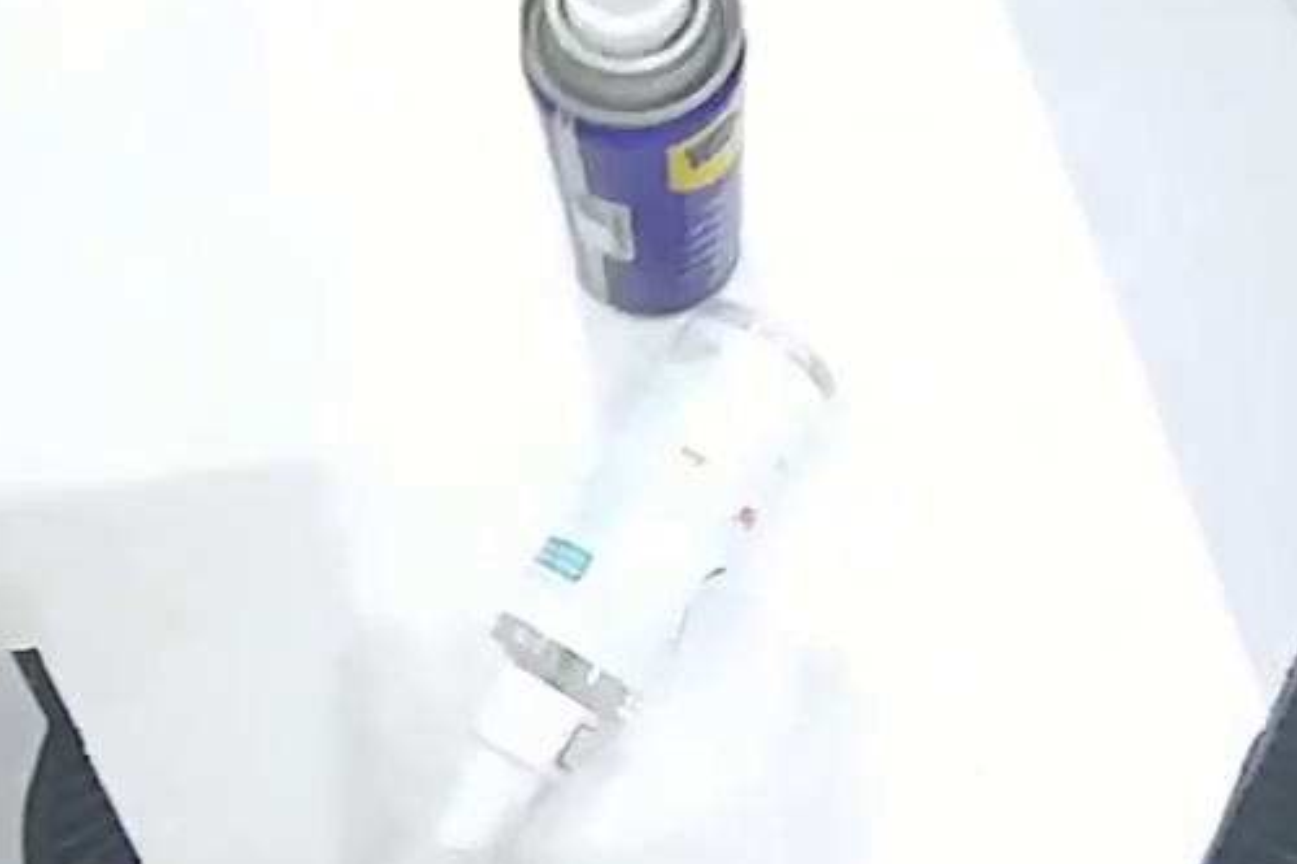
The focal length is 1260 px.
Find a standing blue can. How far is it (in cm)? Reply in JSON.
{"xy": [642, 128], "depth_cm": 23.9}
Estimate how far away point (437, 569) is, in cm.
31.2
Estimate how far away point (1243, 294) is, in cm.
95.3
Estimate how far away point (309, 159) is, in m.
0.335
